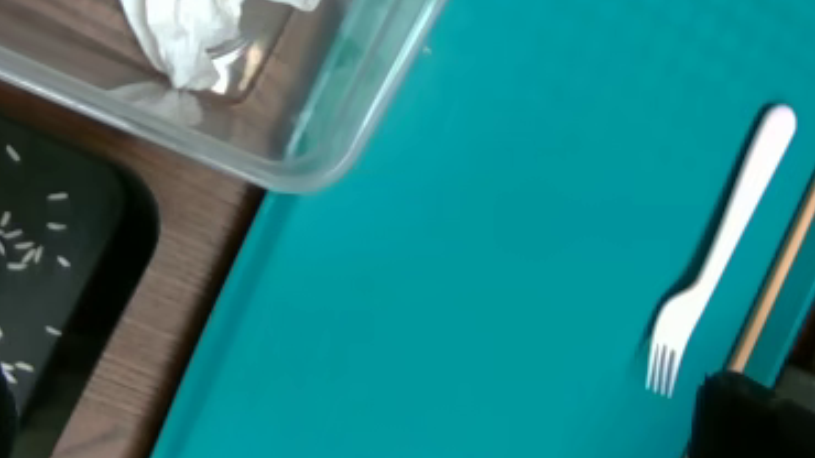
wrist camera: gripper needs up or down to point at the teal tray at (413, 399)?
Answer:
down
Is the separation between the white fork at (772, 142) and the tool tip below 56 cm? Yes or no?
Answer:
yes
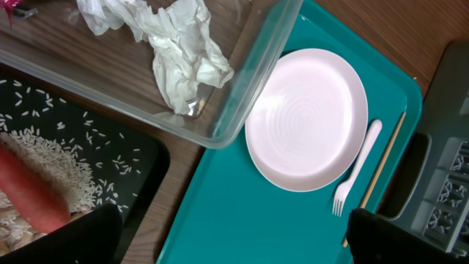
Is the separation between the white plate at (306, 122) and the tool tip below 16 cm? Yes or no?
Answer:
no
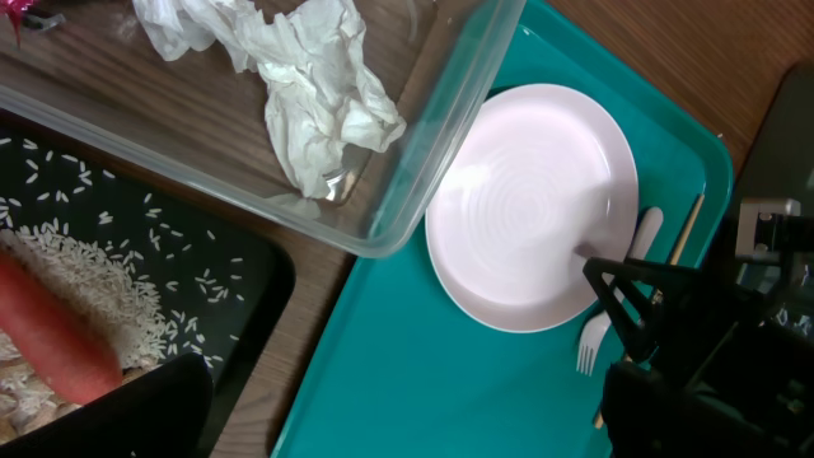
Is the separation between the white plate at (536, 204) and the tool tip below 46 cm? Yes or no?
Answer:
yes
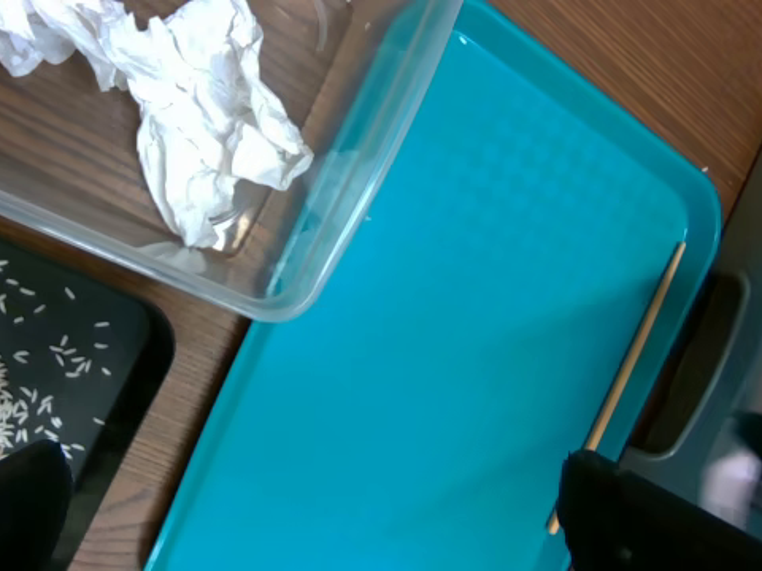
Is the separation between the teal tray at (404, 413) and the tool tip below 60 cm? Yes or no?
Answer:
yes
